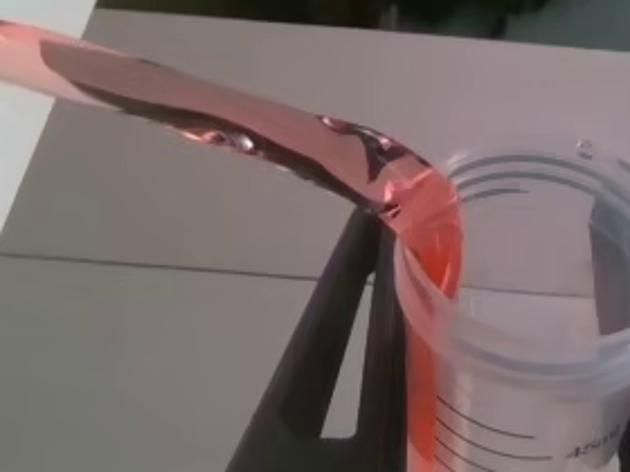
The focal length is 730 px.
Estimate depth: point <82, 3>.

Close to 41.4 cm.

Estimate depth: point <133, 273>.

Close to 113.2 cm.

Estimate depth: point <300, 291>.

Close to 110.6 cm.

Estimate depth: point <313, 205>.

Close to 115.2 cm.

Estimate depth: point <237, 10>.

Close to 361.7 cm.

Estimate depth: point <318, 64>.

Close to 120.9 cm.

